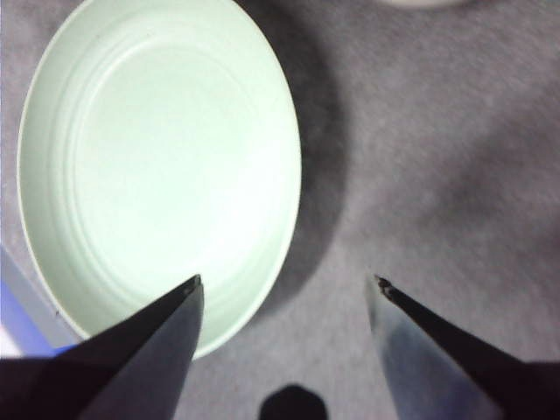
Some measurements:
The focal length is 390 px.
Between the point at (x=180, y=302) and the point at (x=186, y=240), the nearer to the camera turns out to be the point at (x=180, y=302).
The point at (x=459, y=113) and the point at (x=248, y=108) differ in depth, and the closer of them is the point at (x=459, y=113).
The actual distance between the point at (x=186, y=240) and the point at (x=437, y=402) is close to 16.8 cm.
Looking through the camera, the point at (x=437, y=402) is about 8.9 cm away.
